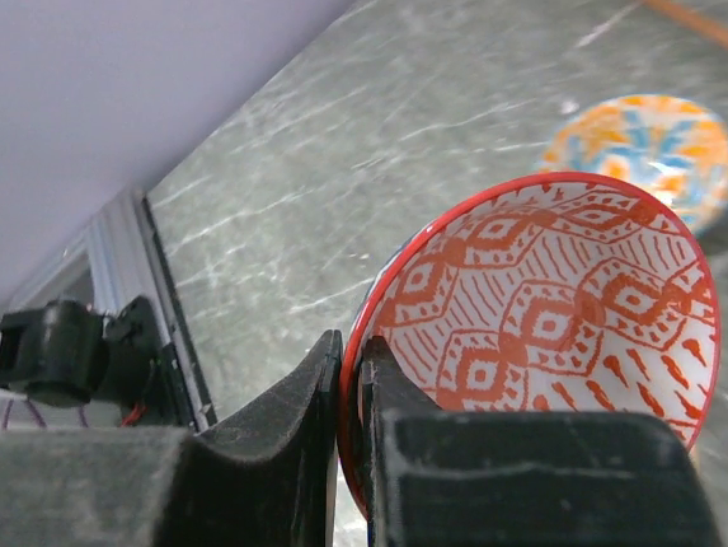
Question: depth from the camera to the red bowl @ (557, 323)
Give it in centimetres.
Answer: Roughly 19.2 centimetres from the viewpoint.

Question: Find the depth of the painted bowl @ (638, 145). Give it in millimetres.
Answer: About 365 millimetres.

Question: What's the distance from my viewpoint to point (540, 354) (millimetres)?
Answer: It's 192 millimetres away.

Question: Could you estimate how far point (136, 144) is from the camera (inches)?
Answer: Roughly 26.0 inches from the viewpoint.

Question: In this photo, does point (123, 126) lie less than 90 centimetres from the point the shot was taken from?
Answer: Yes

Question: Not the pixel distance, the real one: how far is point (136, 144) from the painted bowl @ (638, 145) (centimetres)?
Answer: Straight line: 58.7 centimetres.

